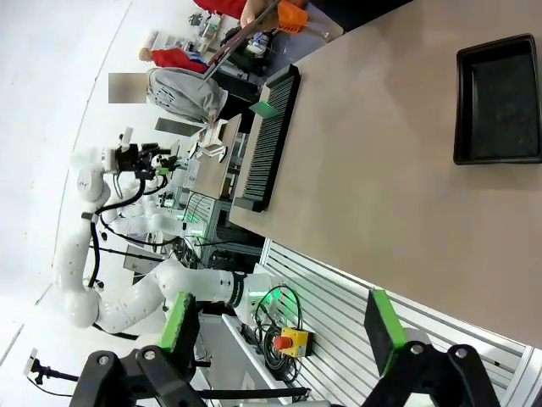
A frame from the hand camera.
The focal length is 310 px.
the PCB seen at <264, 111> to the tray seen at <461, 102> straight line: 0.71 m
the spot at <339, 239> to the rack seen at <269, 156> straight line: 0.42 m
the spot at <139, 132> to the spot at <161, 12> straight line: 2.17 m
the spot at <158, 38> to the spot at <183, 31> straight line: 0.45 m
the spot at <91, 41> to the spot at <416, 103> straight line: 5.31 m
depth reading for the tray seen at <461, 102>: 0.36 m
